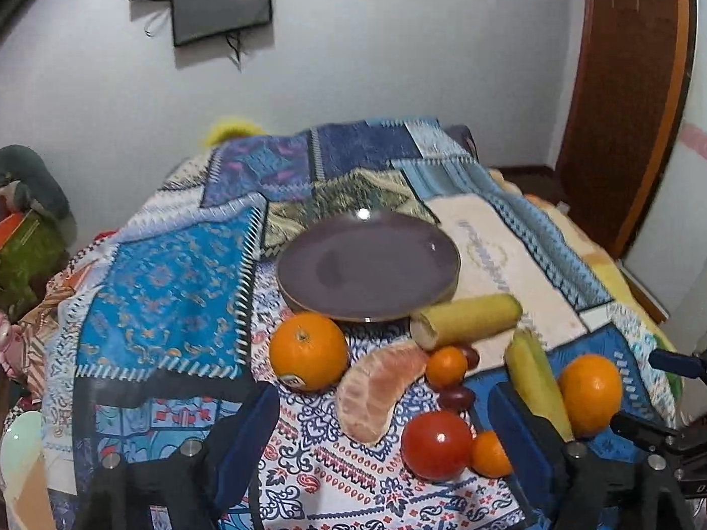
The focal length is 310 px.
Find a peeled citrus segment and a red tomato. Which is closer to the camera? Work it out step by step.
Peeled citrus segment: at (370, 390), depth ≈ 21.8 cm
Red tomato: at (437, 440), depth ≈ 17.0 cm
Compare the depths: 17.0 < 21.8
Closer: red tomato
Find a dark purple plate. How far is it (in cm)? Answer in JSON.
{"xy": [364, 265], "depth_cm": 33.4}
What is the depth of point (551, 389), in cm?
20.0
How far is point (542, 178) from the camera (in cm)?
193.7
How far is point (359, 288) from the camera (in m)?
0.306
